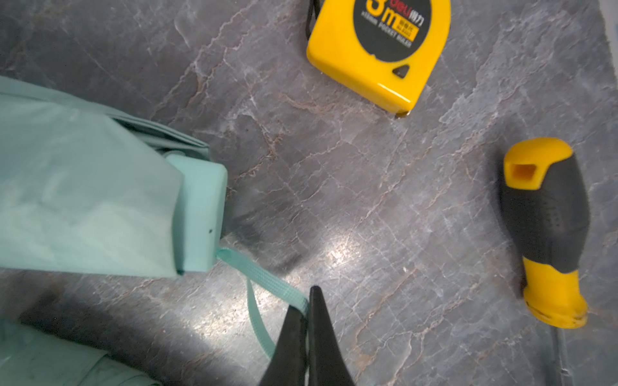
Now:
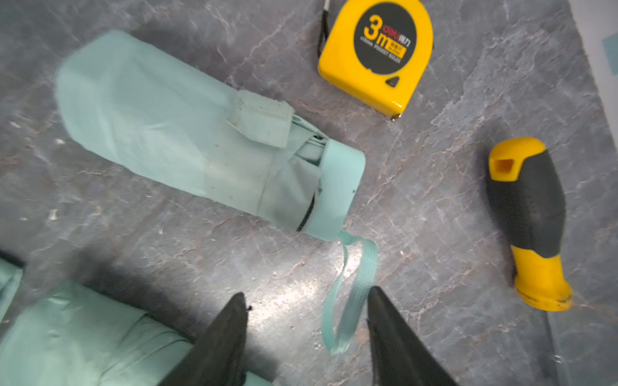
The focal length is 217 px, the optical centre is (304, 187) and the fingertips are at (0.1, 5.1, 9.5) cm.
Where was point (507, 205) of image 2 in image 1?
[524, 215]
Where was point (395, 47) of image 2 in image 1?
[404, 26]
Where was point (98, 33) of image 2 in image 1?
out of view
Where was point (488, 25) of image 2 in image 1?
[506, 3]
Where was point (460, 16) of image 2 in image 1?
out of view
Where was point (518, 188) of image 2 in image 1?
[540, 198]
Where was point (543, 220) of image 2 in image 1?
[566, 234]
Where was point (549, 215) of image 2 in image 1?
[574, 229]
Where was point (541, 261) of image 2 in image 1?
[558, 276]
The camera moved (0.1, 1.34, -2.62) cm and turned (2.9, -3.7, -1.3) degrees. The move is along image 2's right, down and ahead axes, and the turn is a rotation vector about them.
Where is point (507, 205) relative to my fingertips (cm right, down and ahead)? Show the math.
In image 1: (524, 215)
Lens distortion: small
With the camera's turn undone = (524, 215) rotated by (-2.9, 3.7, 1.3) degrees = (556, 234)
Parallax in x = 556 − 507 = 49 px
Pixels from centre = 556 − 304 = 252 px
Depth = (focal length × move right − pixels from centre × move ahead) ÷ parallax = (217 × 0.1 − 252 × (-2.62)) ÷ 49 = (21.7 − (-660.24)) ÷ 49 = 681.94 ÷ 49 = 13.9 cm
Right of the camera = (x − centre x) × depth ÷ focal length = (507 − 304) × 13.9 ÷ 217 = 13.0 cm
Down from the camera = (y − centre y) × depth ÷ focal length = (205 − 187) × 13.9 ÷ 217 = 1.2 cm
Offset = (right, down, depth) − fingertips = (13.0, 1.2, 13.9) − (0.1, 5.1, 9.5) = (12.9, -3.9, 4.4) cm
Would closing now pinch that exact spot? no
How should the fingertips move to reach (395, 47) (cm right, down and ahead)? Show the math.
In image 1: (404, 26)
Lens distortion: small
With the camera's turn undone = (404, 26) rotated by (-2.9, 3.7, 1.3) degrees = (421, 40)
Parallax in x = 421 − 395 = 26 px
Pixels from centre = 421 − 304 = 117 px
Depth = (focal length × move right − pixels from centre × move ahead) ÷ parallax = (217 × 0.1 − 117 × (-2.62)) ÷ 26 = (21.7 − (-306.54)) ÷ 26 = 328.24 ÷ 26 = 12.6 cm
Right of the camera ≈ 5.4 cm
Down from the camera ≈ -7.6 cm
Offset = (right, down, depth) − fingertips = (5.4, -7.6, 12.6) − (0.1, 5.1, 9.5) = (5.3, -12.7, 3.1) cm
Would closing now pinch that exact spot? no
